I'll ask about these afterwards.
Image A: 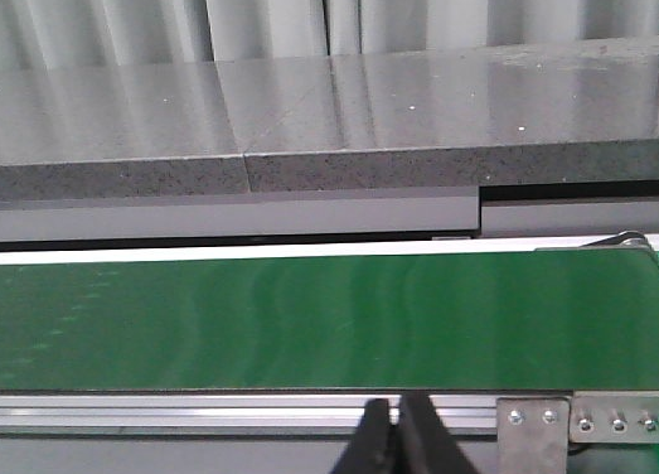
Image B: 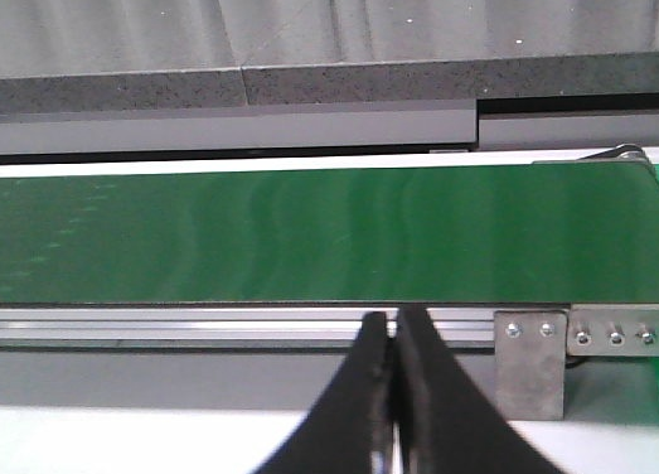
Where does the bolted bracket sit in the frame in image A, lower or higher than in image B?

Lower

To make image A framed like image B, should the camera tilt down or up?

Down

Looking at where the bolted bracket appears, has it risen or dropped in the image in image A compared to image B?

Dropped

